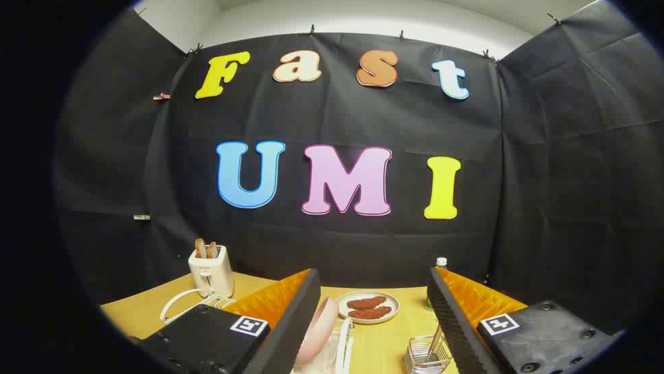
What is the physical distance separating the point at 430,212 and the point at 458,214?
5.44 inches

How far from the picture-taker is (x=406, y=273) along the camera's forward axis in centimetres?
82.1

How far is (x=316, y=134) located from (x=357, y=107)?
0.214 metres

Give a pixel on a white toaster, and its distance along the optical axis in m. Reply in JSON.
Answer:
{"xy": [210, 270], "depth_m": 0.573}

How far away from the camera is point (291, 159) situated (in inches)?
34.19

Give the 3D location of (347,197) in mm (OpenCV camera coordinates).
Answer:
(59, 45, 852)

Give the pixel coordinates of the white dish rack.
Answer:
[327, 363]

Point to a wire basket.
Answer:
(427,358)

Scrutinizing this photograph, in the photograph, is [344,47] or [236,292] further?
[344,47]

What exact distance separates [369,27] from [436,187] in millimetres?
1051

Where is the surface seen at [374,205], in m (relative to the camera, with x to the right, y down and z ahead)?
(0.164, 0.082, 0.847)

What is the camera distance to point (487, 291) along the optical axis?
8.4cm

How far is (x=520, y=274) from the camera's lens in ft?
2.102

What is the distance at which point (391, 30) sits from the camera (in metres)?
0.899

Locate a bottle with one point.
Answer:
[440,264]

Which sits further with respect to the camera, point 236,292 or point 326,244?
point 326,244

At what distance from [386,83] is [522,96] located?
2.285 ft

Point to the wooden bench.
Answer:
[379, 370]

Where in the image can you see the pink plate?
[315, 329]

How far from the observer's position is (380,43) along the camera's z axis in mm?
885

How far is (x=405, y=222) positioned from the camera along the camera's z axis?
839mm

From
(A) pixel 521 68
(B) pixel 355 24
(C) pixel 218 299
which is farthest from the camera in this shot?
(B) pixel 355 24

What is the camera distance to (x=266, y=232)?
2.816ft
